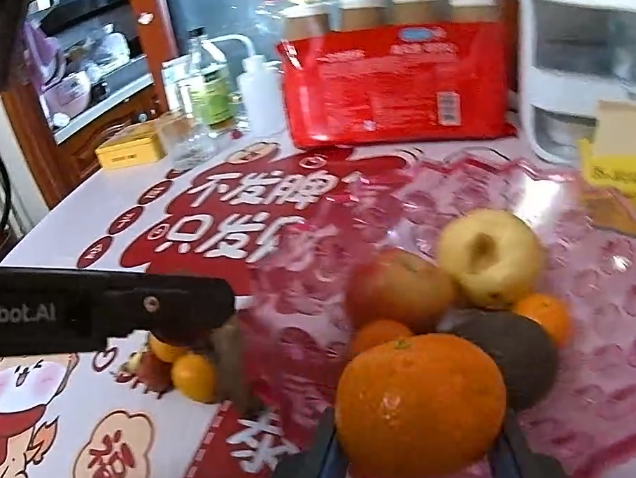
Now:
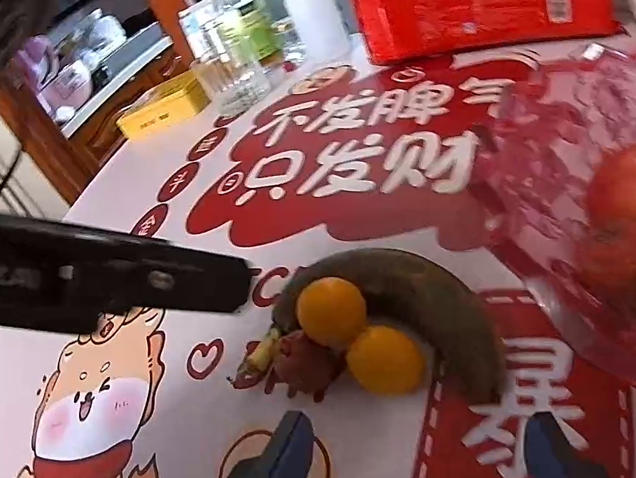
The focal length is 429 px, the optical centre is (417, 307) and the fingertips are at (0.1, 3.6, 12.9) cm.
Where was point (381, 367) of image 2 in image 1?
[189, 383]
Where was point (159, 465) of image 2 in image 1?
[59, 423]
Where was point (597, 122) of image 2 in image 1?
[396, 223]
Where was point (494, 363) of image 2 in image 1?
[249, 394]
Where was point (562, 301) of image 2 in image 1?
[282, 362]
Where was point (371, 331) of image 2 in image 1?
[191, 358]
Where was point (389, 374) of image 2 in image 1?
[193, 388]
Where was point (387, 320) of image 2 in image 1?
[204, 353]
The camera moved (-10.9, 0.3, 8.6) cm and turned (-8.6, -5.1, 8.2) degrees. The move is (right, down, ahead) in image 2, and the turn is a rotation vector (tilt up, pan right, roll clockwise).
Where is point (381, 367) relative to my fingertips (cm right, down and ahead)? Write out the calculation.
In image 1: (189, 383)
Lens distortion: too large to triangulate
Estimated depth ~ 18.8 cm
Right of the camera = (x - centre x) * depth / focal length = (381 - 417) * 18.8 / 429 = -1.6 cm
Down from the camera = (y - centre y) * depth / focal length = (367 - 307) * 18.8 / 429 = 2.6 cm
Offset = (right, down, depth) - fingertips = (-1.6, 2.6, 18.8) - (0.1, 3.6, 12.9) = (-1.7, -1.0, 5.9) cm
Is that point where the fingertips would close? no
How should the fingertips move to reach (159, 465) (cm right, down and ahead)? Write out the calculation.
In image 1: (59, 423)
Lens distortion: too large to triangulate
Estimated depth ~ 21.0 cm
Right of the camera ~ -15.5 cm
Down from the camera ~ 9.4 cm
Offset = (right, down, depth) - fingertips = (-15.5, 9.4, 21.0) - (0.1, 3.6, 12.9) = (-15.6, 5.8, 8.1) cm
Is that point where the fingertips would close? no
